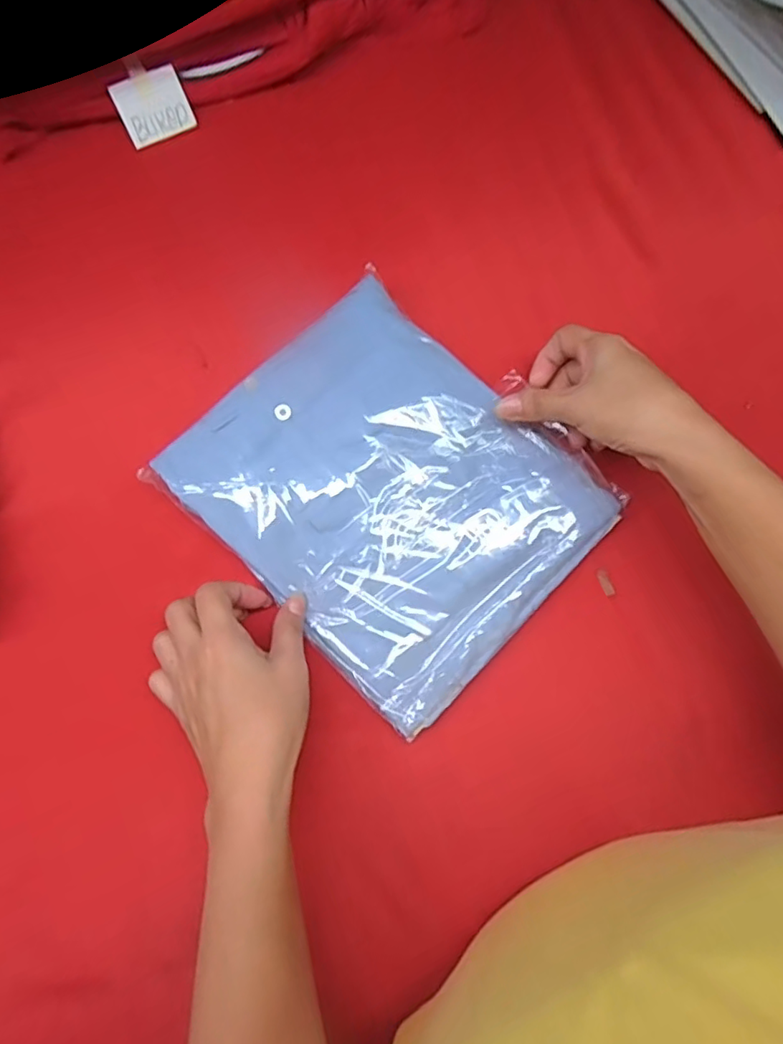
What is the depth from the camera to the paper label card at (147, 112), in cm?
45.1
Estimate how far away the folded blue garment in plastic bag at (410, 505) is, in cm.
37.7
